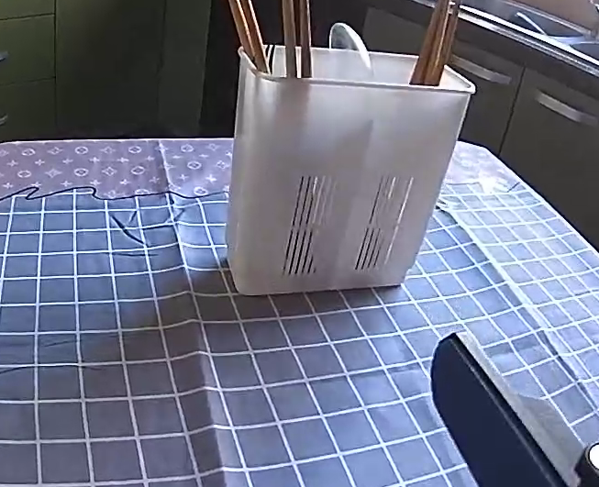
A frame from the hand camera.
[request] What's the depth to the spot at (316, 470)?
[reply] 284 millimeters
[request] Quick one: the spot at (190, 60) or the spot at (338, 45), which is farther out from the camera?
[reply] The spot at (190, 60)
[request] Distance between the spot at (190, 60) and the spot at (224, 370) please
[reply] 1619 millimeters
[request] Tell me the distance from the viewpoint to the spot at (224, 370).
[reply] 330 millimeters
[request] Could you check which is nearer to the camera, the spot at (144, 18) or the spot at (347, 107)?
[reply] The spot at (347, 107)
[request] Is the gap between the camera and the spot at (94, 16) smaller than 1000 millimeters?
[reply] No
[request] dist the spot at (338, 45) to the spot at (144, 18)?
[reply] 1635 millimeters
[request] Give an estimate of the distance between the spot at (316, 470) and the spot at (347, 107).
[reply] 200 millimeters
